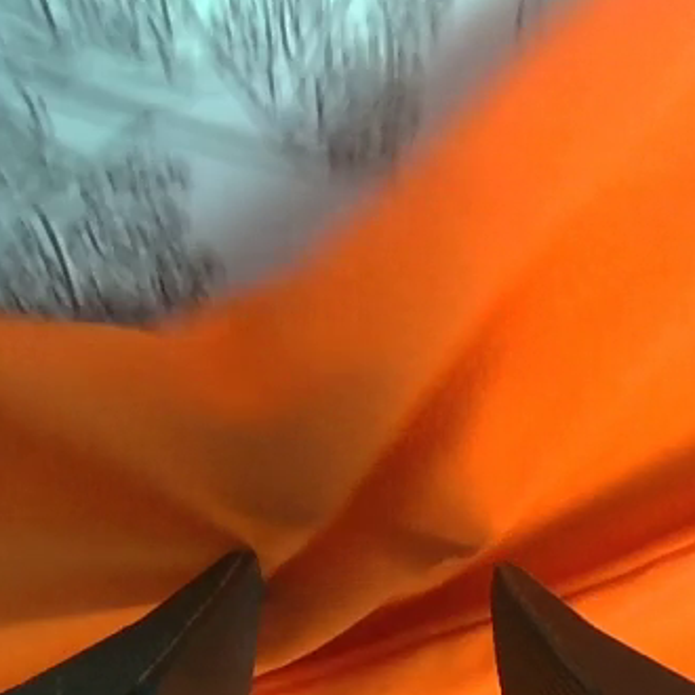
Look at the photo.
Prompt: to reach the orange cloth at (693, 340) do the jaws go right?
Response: yes

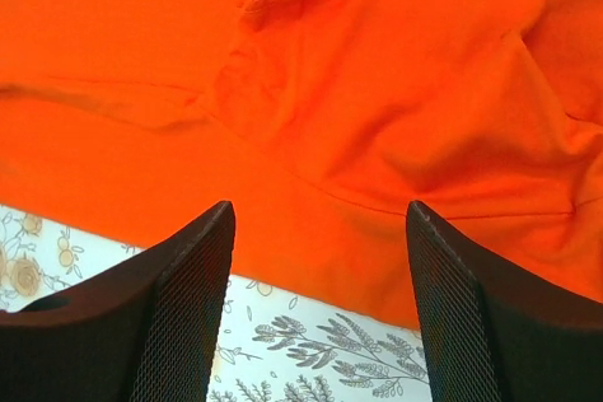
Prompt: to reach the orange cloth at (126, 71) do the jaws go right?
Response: no

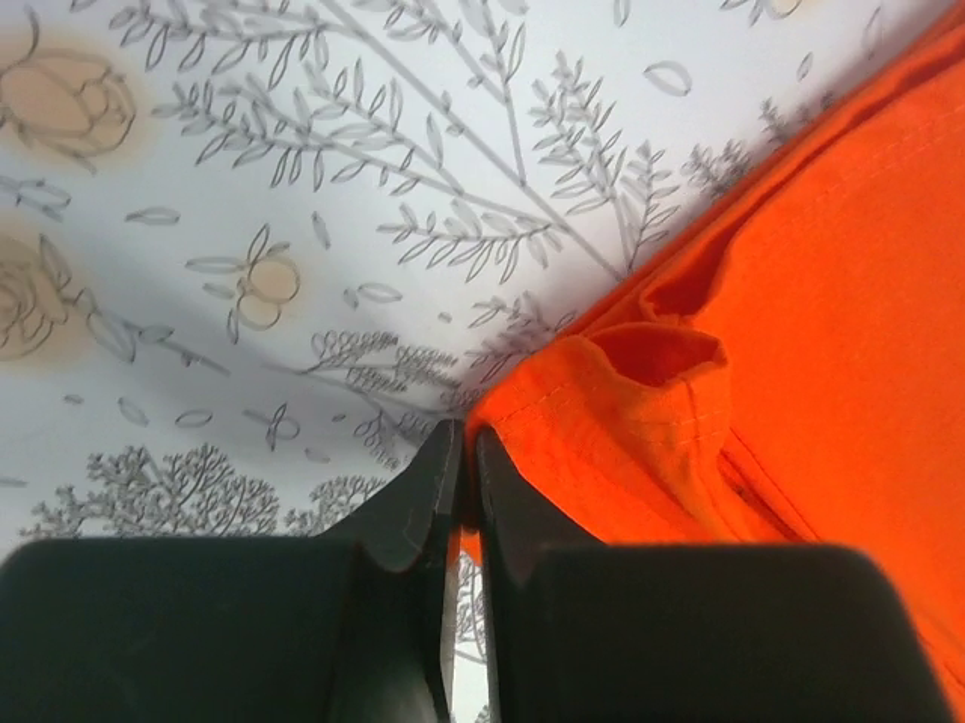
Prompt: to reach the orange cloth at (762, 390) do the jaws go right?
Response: yes

